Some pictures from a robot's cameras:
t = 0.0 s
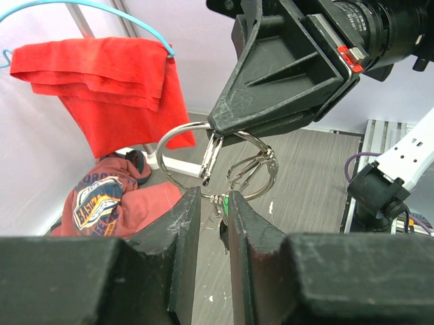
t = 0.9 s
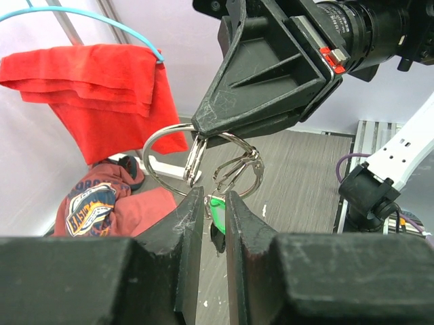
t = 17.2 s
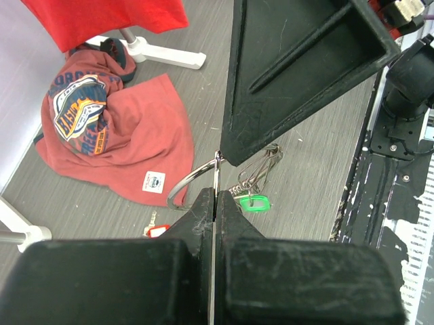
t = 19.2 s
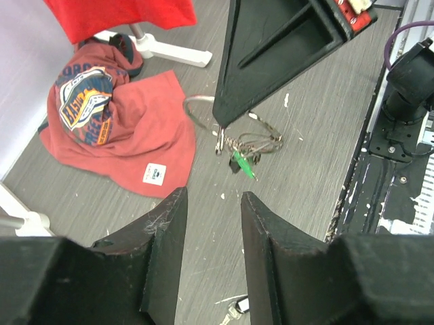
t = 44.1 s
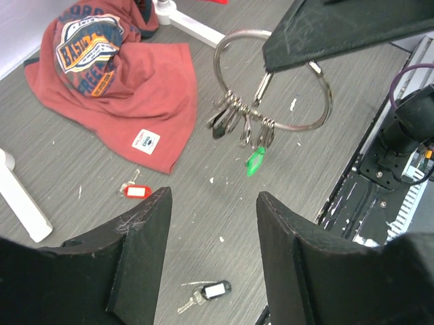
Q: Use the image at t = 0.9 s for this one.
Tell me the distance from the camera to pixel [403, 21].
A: 0.211 meters.
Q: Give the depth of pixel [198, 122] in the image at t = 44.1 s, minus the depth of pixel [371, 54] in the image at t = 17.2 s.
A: 0.433 meters.
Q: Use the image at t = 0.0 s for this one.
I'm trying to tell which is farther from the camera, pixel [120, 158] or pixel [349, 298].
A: Pixel [120, 158].
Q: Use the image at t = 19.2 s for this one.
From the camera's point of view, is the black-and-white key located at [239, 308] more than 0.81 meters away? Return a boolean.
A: False
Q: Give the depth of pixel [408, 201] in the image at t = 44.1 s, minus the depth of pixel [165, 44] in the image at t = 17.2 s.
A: -0.171 meters.
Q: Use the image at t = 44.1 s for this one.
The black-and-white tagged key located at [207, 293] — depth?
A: 0.415 meters.
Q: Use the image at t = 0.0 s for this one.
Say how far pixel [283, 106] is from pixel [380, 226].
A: 0.469 meters.
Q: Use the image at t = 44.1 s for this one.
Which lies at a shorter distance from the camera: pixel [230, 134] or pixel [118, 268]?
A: Pixel [118, 268].
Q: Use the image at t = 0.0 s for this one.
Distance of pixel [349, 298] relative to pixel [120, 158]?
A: 0.771 meters.
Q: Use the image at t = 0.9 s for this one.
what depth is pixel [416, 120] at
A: 0.413 meters.
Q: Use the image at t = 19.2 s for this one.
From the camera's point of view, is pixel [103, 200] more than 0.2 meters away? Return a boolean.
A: True
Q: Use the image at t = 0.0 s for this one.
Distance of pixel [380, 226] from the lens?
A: 0.501 meters.
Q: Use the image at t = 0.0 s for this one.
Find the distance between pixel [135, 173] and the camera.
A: 0.747 meters.
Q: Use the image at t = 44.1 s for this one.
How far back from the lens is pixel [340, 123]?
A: 0.534 meters.
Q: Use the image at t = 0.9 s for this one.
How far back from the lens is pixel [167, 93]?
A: 0.577 meters.
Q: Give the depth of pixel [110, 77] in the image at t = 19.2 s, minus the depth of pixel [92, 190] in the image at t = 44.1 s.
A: 0.105 meters.
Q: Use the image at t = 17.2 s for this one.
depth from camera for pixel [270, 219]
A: 0.465 meters.
